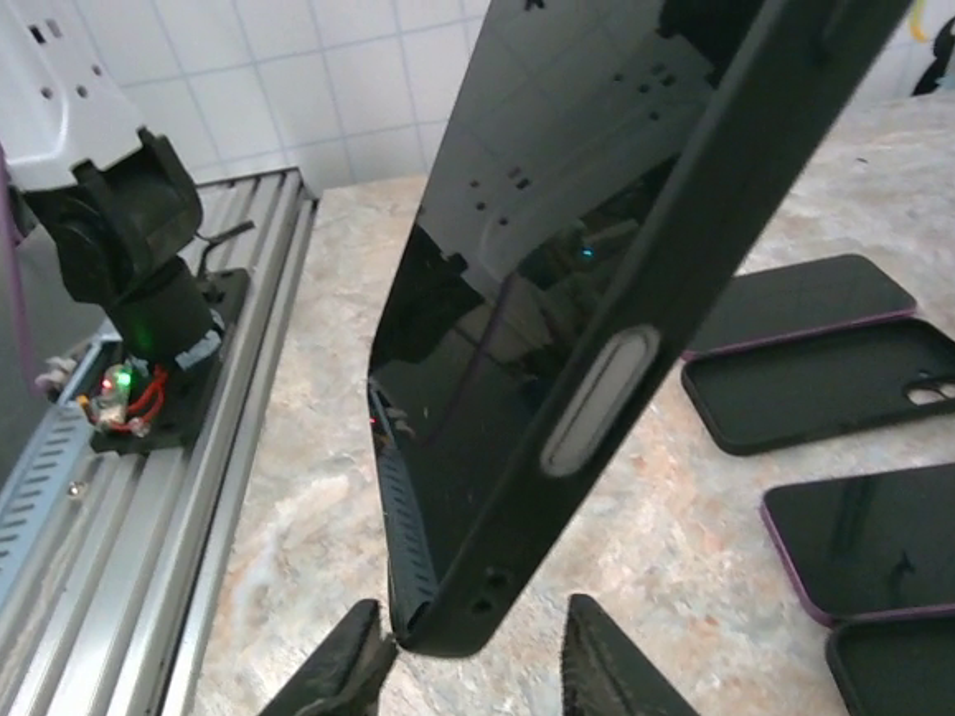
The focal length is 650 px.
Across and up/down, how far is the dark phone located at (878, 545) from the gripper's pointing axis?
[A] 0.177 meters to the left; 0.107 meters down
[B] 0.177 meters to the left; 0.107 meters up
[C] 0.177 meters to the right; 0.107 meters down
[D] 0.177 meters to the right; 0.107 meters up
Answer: C
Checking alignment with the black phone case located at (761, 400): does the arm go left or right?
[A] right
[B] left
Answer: A
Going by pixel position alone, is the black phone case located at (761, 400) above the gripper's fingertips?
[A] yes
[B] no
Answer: A
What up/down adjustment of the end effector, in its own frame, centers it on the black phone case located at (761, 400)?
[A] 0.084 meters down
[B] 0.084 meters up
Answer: A
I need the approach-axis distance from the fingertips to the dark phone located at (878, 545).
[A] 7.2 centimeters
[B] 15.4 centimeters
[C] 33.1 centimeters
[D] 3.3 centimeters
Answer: B
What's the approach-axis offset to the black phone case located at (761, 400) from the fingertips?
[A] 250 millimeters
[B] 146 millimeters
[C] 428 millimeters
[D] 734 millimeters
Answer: A
